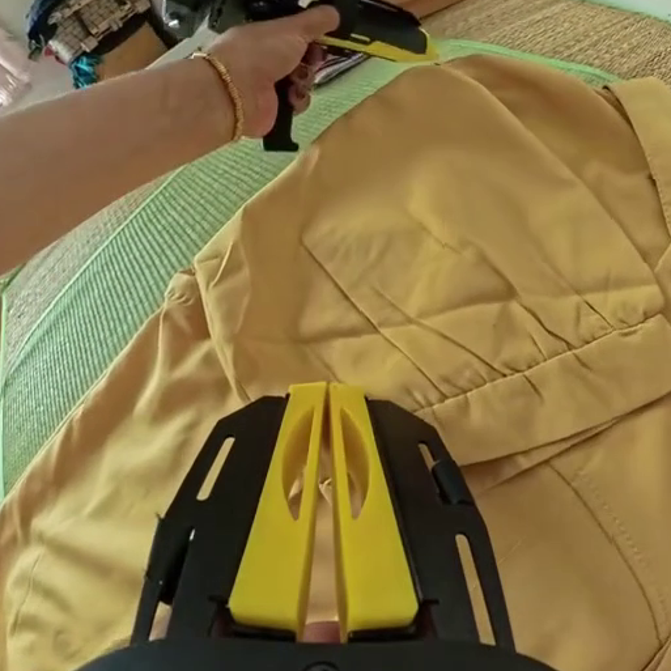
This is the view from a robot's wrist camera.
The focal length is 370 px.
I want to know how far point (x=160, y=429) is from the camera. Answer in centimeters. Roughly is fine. 25 centimeters.
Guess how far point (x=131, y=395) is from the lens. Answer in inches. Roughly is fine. 11 inches.
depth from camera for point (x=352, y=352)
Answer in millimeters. 219 millimeters.
